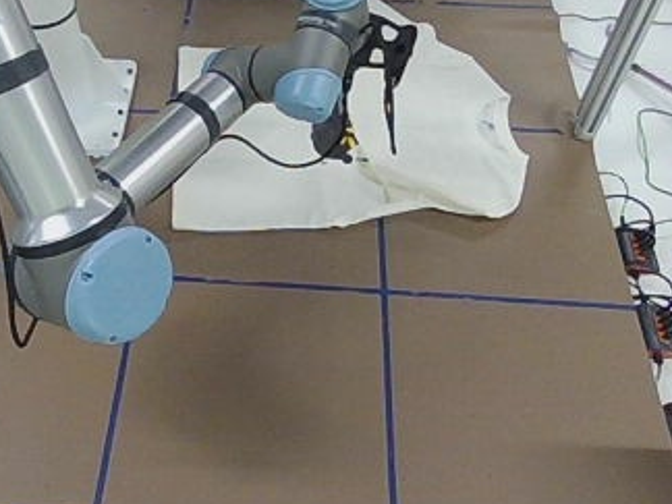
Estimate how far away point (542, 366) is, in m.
1.16
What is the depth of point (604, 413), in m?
1.12
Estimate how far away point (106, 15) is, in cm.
165.8
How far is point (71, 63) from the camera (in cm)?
136.2
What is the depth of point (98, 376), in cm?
114.8
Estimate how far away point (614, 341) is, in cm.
118.5
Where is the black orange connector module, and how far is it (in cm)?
(637, 247), 137.9 cm
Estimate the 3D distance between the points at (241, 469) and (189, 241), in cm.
42.0
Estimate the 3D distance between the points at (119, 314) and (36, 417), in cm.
44.1
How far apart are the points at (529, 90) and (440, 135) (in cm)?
23.8
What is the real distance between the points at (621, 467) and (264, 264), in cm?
60.6
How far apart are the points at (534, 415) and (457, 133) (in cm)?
58.9
